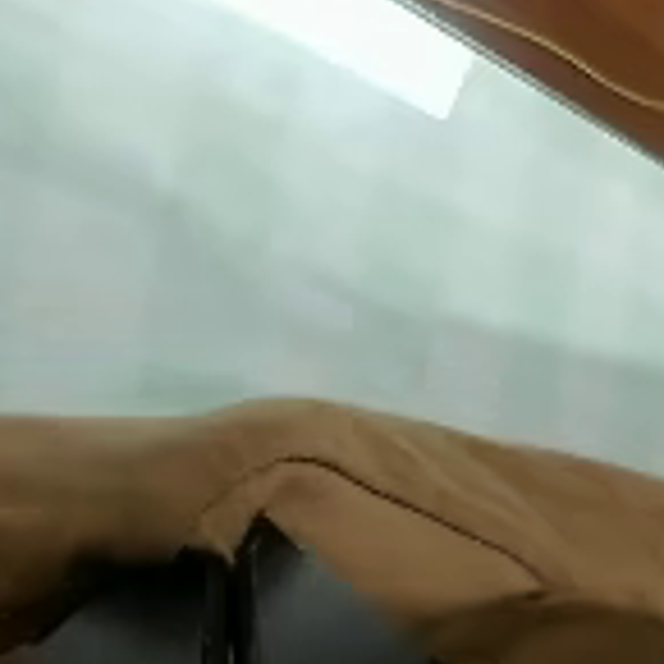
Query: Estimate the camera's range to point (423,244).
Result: About 14.5 inches from the camera.
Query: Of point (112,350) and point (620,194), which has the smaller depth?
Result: The nearer one is point (112,350).
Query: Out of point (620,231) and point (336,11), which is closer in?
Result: Looks like point (336,11).
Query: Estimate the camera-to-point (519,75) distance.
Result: 16.2 inches or so.
